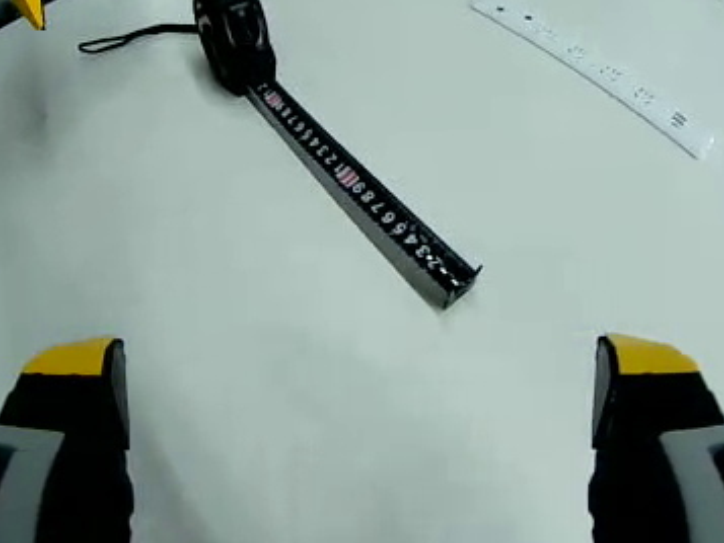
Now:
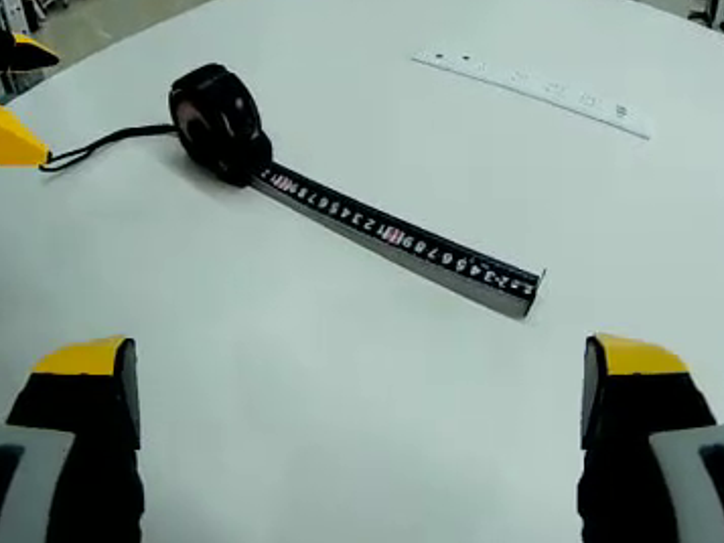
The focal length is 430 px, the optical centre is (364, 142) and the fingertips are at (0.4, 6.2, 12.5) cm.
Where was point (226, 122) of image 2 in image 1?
[227, 29]
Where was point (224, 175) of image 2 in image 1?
[224, 81]
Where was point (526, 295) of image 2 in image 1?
[452, 285]
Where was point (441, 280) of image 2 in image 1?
[373, 238]
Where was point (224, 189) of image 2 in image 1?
[223, 95]
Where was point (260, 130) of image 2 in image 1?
[267, 44]
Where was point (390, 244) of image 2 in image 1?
[340, 185]
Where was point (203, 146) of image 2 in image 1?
[211, 50]
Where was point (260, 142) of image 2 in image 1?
[263, 56]
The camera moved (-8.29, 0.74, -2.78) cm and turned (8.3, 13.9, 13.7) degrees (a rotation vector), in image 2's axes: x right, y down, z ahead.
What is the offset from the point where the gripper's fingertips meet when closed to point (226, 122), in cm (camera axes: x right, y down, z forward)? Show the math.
Same point in image 1: (227, 29)
Lens distortion: small
Corrected for the turn = (227, 29) rotated by (-8.3, -13.9, -13.7) degrees = (87, 136)
Parallax in x = 87 - 226 = -139 px
Pixels from centre = 87 - 364 = -277 px
Depth = (focal length * move right - pixels from centre * move ahead) / parallax = (430 * (-8.29) - (-277) * (-2.78)) / (-139) = (-3564.7 - 770.06) / (-139) = -4334.76 / (-139) = 31.2 cm
Right of the camera ≈ -10.5 cm
Down from the camera ≈ -1.5 cm
From the fingertips = (right, down, depth) - fingertips = (-10.5, -1.5, 31.2) - (0.4, 6.2, 12.5) = (-10.9, -7.7, 18.7) cm
Between the fingers? no
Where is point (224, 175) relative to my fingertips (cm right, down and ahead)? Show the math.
Same point in image 1: (224, 81)
Lens distortion: small
Corrected for the turn = (224, 81) rotated by (-8.3, -13.9, -13.7) degrees = (93, 192)
Parallax in x = 93 - 224 = -131 px
Pixels from centre = 93 - 364 = -271 px
Depth = (focal length * move right - pixels from centre * move ahead) / parallax = (430 * (-8.29) - (-271) * (-2.78)) / (-131) = (-3564.7 - 753.38) / (-131) = -4318.08 / (-131) = 33.0 cm
Right of the camera ≈ -11.2 cm
Down from the camera ≈ 2.6 cm
From the fingertips = (right, down, depth) - fingertips = (-11.2, 2.6, 33.0) - (0.4, 6.2, 12.5) = (-11.6, -3.6, 20.5) cm
Between the fingers? no
